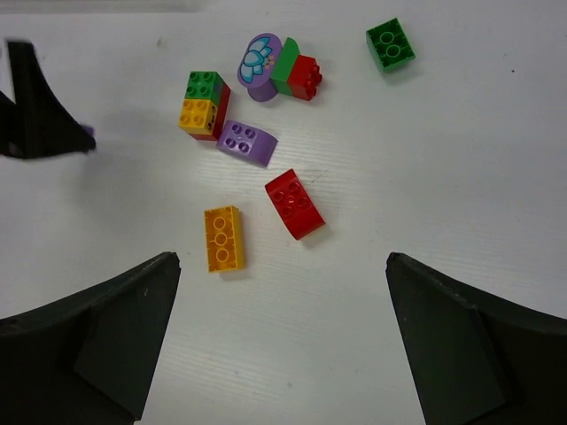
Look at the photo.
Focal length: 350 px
Side to side, the width of the orange-yellow brick seen at (223, 226) is about 35 millimeters.
From one end to the other, the orange-yellow brick seen at (223, 226) is roughly 63 millimeters.
The camera is separated from the green brick seen at (388, 43) by 334 millimeters.
Based on the photo, the length of the small purple brick seen at (243, 141) is estimated at 58 millimeters.
The real width of the small purple brick seen at (243, 141) is roughly 34 millimeters.
The 3D distance between the green brick seen at (388, 43) and the curved purple brick seen at (262, 52) comes to 125 millimeters.
